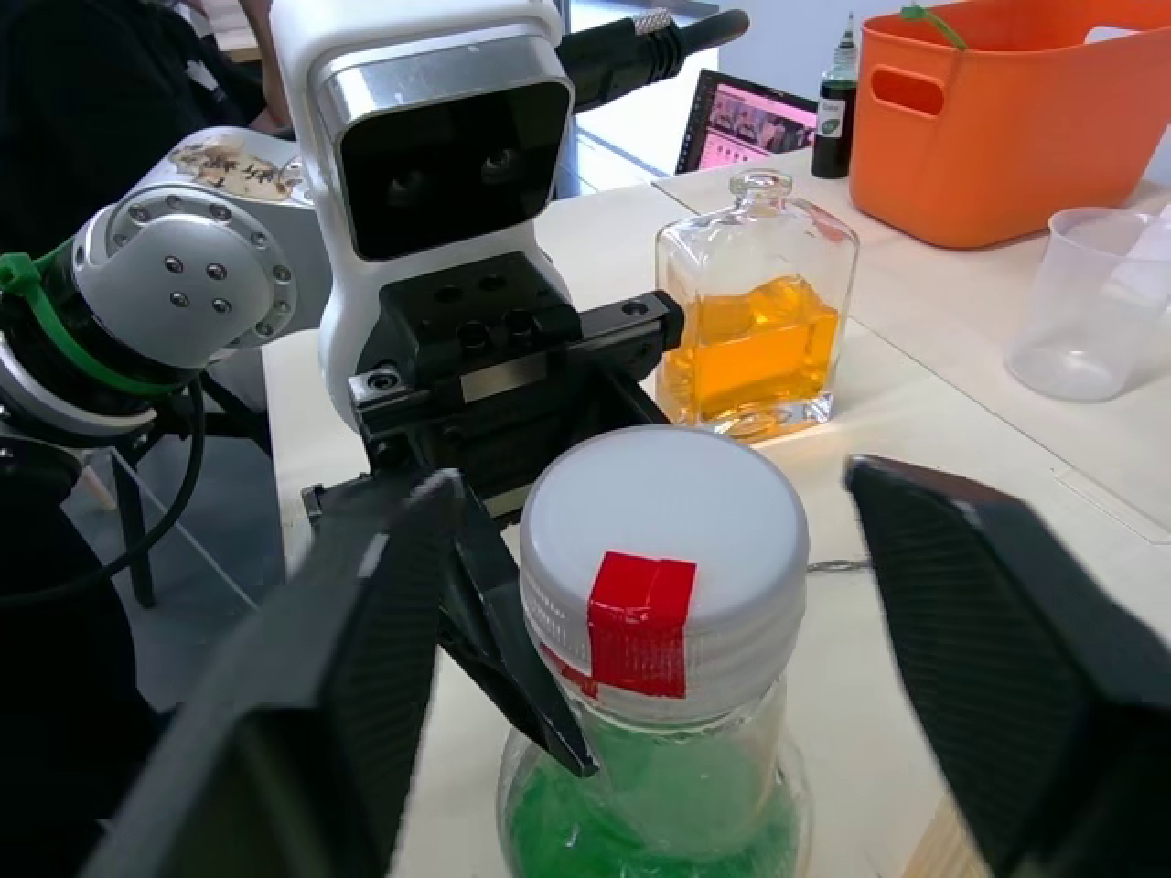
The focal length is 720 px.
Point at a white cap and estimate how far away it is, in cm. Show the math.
Position in the image: (644, 492)
Edges: (659, 721), (668, 427)
Size in the image = √((668 - 659)² + (721 - 427)²) = 294 px
Actual size ≈ 3.6 cm
Distance from the camera = focal length · actual size / size in the image = 720 · 3.6 / 294 = 8.8 cm
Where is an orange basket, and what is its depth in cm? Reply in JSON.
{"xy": [981, 165], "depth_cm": 52.3}
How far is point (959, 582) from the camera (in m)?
0.07
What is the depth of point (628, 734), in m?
0.09
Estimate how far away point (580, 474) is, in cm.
8.8
